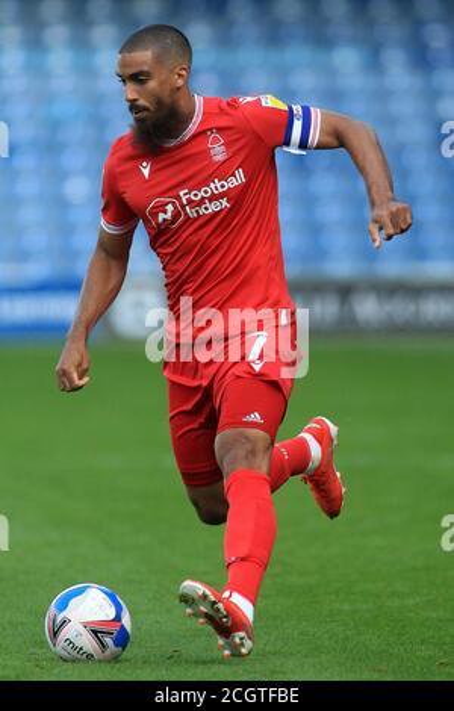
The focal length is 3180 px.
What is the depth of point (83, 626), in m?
11.234
